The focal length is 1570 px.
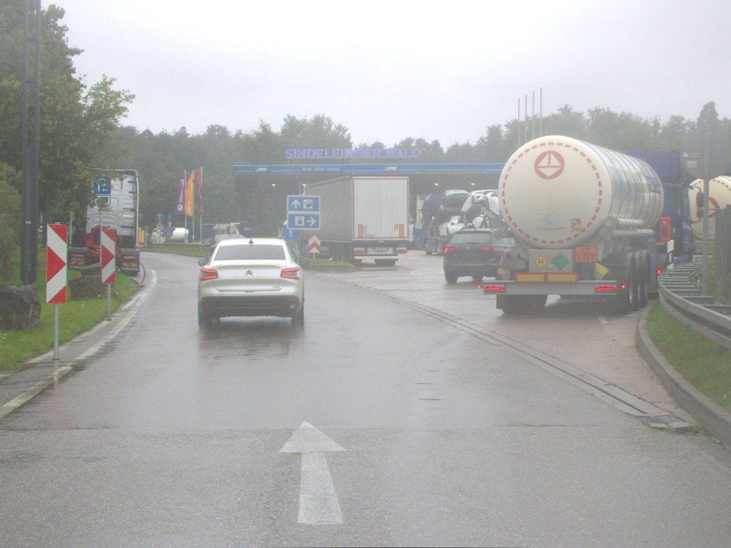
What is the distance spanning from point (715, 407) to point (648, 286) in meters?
16.1

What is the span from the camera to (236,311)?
82.3 ft

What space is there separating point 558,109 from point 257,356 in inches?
288

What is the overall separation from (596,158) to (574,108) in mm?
997

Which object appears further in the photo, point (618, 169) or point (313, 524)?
point (618, 169)

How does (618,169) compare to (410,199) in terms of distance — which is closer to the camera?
(618,169)

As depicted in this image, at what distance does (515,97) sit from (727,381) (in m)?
14.4

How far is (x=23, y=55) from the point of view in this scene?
141 ft

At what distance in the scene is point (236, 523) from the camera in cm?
857

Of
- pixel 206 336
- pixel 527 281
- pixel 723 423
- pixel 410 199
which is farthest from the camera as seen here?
pixel 410 199

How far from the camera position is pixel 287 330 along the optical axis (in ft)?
82.2

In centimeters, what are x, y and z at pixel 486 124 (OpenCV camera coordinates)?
(219, -268, 2823)

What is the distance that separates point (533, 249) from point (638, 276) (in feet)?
7.03

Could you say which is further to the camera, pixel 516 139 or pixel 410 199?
pixel 410 199

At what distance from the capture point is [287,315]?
25242mm

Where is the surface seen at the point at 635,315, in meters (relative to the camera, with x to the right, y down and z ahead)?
(4.77, 0.73, 27.60)

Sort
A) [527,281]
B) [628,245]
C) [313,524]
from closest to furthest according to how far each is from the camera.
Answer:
[313,524] < [527,281] < [628,245]

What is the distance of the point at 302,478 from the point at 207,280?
15.1m

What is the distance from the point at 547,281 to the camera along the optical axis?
2790cm

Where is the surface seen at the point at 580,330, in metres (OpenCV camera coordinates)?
(3.41, 0.89, 24.70)

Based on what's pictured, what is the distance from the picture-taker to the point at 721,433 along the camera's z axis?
40.7ft

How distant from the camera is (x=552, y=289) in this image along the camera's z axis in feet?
91.6

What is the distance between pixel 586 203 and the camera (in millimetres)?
27871
